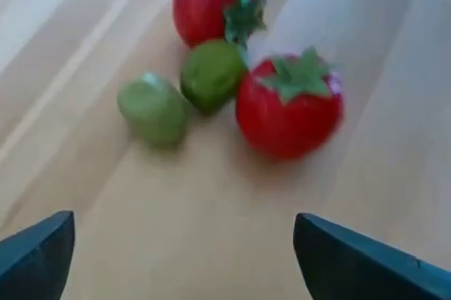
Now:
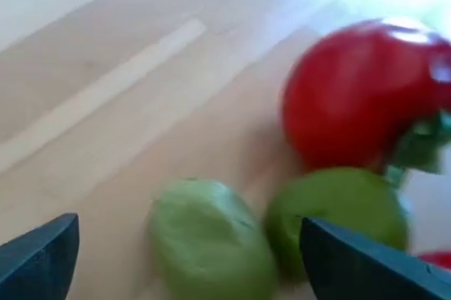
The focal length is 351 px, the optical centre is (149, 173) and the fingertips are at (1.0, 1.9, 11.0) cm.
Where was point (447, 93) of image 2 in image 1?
out of view
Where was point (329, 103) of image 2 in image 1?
[191, 9]
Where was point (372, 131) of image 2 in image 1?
[214, 16]
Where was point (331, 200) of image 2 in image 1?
[202, 59]
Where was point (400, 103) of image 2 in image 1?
out of view
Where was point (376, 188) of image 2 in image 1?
[224, 46]
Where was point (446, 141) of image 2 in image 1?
[250, 7]
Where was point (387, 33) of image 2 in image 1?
out of view
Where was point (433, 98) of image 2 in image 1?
out of view
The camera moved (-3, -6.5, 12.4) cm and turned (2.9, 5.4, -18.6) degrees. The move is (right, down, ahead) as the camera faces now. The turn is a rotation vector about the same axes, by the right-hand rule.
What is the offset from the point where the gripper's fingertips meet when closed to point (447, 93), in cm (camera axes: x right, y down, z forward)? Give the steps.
Match in image 1: out of view, so can't triangulate
Depth: about 12.6 cm
Right of the camera = (x - centre x) * depth / focal length = (447 - 149) * 12.6 / 351 = 10.7 cm
Down from the camera = (y - centre y) * depth / focal length = (93 - 173) * 12.6 / 351 = -2.9 cm
Offset = (right, down, depth) - fingertips = (10.7, -2.9, 12.6) - (1.0, 1.9, 11.0) = (9.7, -4.8, 1.6) cm
Would the fingertips close on that exact spot? no
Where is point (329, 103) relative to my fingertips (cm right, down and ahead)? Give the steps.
Match in image 1: (191, 9)
Lens distortion: small
With the camera's turn undone = (191, 9) rotated by (-2.9, -5.4, 18.6) degrees = (203, 48)
Parallax in x = 203 - 329 = -126 px
Pixels from centre = 203 - 149 = 54 px
Depth = (focal length * move right - pixels from centre * move ahead) / parallax = (351 * (-3) - 54 * 12.4) / (-126) = (-1053 - 669.6) / (-126) = -1722.6 / (-126) = 13.7 cm
Right of the camera = (x - centre x) * depth / focal length = (329 - 149) * 13.7 / 351 = 7.0 cm
Down from the camera = (y - centre y) * depth / focal length = (103 - 173) * 13.7 / 351 = -2.7 cm
Offset = (right, down, depth) - fingertips = (7.0, -2.7, 13.7) - (1.0, 1.9, 11.0) = (6.0, -4.6, 2.7) cm
Would the fingertips close on that exact spot? no
